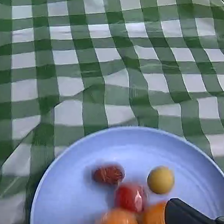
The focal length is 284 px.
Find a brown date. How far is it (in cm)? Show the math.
Pixel: (108, 175)
Opposite edges: (92, 174), (124, 174)
Size in the image = 124 - 92 = 32 px
Actual size ≈ 3.0 cm
Distance = focal length × actual size / size in the image = 284 × 3.0 / 32 = 26.6 cm
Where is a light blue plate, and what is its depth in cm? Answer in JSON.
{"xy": [197, 182], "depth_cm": 26.7}
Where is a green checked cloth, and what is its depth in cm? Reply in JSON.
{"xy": [121, 29], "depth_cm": 42.9}
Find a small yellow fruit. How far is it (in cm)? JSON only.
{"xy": [160, 180], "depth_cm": 25.2}
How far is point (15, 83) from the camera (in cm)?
35.3
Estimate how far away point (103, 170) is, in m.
0.265
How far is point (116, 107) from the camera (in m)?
0.334
